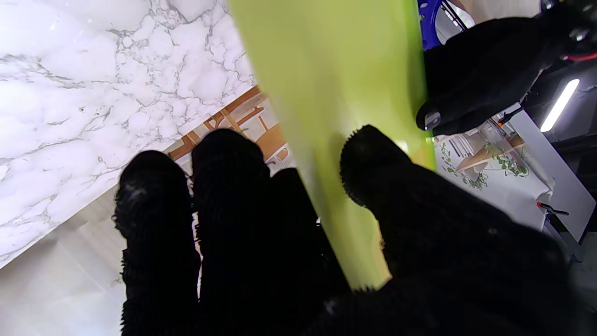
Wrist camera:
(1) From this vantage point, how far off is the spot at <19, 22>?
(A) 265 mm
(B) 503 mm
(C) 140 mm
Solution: (C) 140 mm
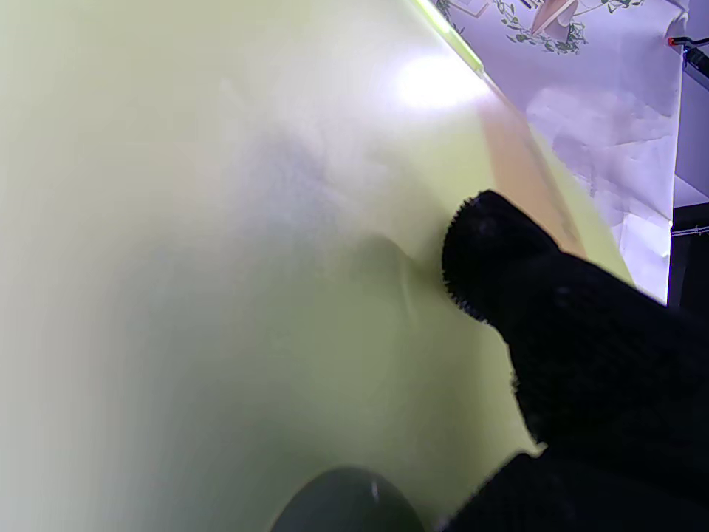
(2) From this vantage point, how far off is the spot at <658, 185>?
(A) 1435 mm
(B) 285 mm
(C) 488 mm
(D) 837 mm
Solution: (D) 837 mm
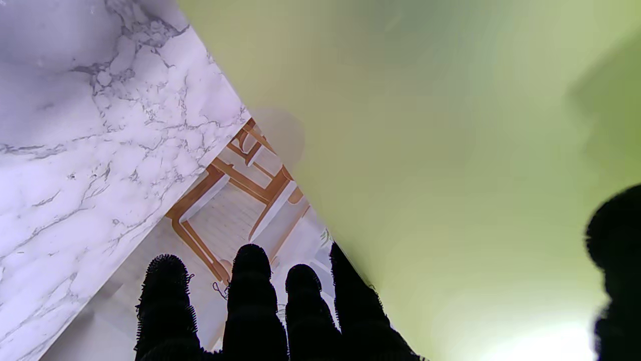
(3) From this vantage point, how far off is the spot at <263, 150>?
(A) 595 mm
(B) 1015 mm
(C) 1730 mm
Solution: (A) 595 mm
